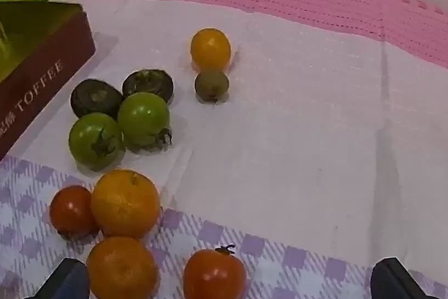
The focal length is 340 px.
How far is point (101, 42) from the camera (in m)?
0.313
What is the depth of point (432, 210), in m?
0.203
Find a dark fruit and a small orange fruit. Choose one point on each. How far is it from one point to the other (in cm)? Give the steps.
Dark fruit: pixel (145, 80), depth ≈ 24.2 cm
Small orange fruit: pixel (124, 197), depth ≈ 17.1 cm
Difference in the image plane ≈ 7.9 cm
Depth difference = 24.2 - 17.1 = 7.1 cm
Total distance = √(difference in the image plane² + depth difference²) = √(7.9² + 7.1²) = 10.6 cm
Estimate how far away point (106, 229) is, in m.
0.171
